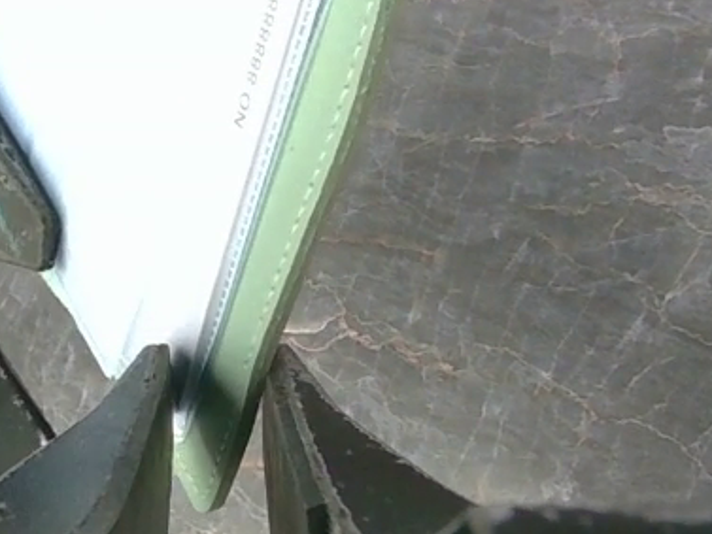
I want to know how far the surface at (293, 400) is from the camera.
(A) 0.233 m
(B) 0.113 m
B
Check the photo: how much farther is the surface at (393, 323) than the surface at (214, 231)?
(A) 0.090 m
(B) 0.368 m
(C) 0.045 m
(D) 0.182 m
D
So how far away from us is the surface at (554, 278) in this picture?
(A) 0.196 m
(B) 0.284 m
B
Check: the surface at (580, 440) nearer than 0.2 m to camera?
(A) No
(B) Yes
A
Farther one, the surface at (276, 223) or the surface at (637, 438)?
(A) the surface at (637, 438)
(B) the surface at (276, 223)
A
Estimate the real-world distance between the surface at (637, 438) and the surface at (276, 223).
(A) 0.082 m
(B) 0.170 m
B
